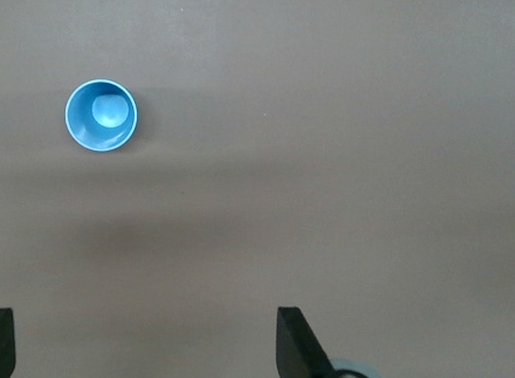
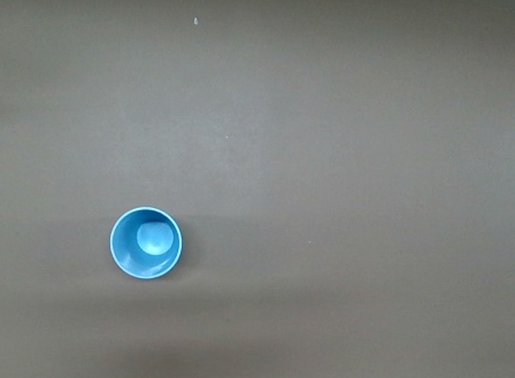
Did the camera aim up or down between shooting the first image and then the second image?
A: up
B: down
A
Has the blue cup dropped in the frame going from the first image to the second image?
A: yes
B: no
A
